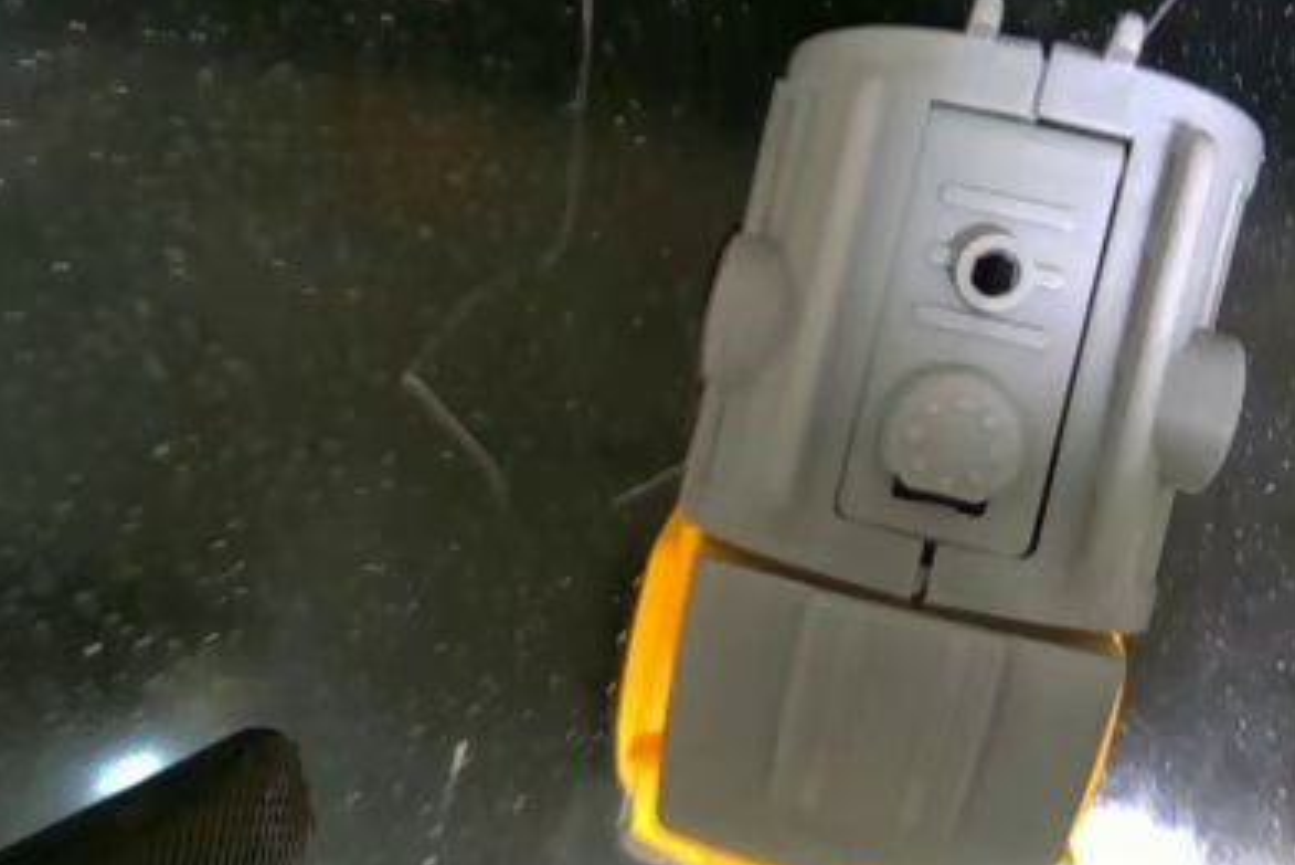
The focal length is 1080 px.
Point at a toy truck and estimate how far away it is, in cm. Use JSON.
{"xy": [945, 455], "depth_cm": 8.9}
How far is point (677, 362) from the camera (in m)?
0.164
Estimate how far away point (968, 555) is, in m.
0.091
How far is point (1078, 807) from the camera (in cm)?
9.4
